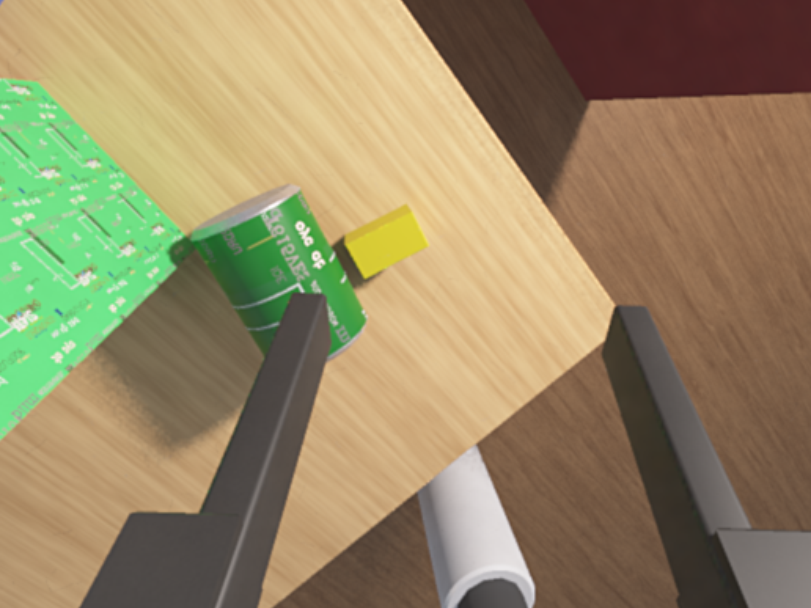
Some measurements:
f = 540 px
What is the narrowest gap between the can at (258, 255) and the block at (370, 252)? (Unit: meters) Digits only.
0.009

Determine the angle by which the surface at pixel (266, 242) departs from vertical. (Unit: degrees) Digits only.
75

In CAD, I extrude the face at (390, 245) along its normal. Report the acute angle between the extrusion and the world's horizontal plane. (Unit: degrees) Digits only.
90

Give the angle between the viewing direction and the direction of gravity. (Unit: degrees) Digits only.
21

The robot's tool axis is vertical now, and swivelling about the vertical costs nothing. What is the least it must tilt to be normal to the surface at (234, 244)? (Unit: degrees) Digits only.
11

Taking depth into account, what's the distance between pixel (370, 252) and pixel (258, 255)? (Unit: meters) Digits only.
0.079

